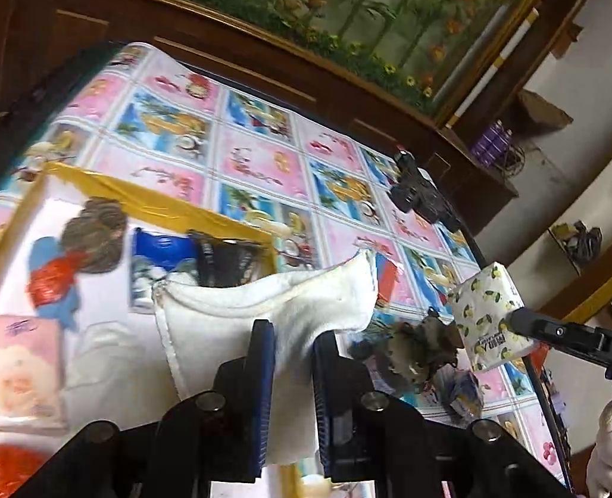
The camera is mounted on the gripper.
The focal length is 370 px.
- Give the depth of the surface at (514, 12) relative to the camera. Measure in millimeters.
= 1153
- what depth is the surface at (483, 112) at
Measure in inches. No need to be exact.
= 61
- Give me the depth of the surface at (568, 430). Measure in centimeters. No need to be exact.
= 114
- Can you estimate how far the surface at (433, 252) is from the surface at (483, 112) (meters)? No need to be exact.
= 1.30
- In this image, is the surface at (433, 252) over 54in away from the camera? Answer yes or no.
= no
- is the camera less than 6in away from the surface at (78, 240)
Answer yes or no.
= no
